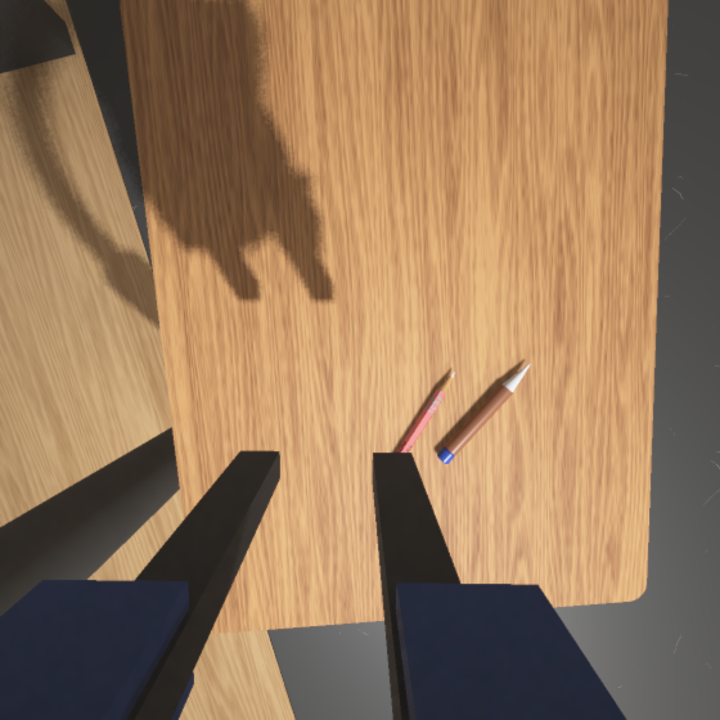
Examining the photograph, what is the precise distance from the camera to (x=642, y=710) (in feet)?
0.909

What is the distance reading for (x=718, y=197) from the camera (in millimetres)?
234

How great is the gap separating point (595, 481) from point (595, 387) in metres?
0.071

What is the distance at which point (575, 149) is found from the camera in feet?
0.746

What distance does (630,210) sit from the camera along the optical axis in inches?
9.16

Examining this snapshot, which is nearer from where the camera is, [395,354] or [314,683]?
[395,354]

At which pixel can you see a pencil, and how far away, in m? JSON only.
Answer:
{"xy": [424, 415], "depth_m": 0.237}

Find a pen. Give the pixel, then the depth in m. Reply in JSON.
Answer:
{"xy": [480, 418], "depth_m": 0.236}

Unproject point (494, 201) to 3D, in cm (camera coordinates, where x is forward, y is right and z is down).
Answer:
(23.0, 9.0, -10.7)

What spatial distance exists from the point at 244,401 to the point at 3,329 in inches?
50.10

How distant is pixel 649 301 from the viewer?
240 mm

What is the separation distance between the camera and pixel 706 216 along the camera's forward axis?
235 mm

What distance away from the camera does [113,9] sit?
0.693 feet

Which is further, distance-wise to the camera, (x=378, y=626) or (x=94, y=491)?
(x=94, y=491)

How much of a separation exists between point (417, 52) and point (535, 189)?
4.58 inches

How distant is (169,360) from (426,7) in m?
0.283

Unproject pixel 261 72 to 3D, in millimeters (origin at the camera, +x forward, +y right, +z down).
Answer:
(217, -63, -183)

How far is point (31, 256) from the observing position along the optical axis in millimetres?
1007
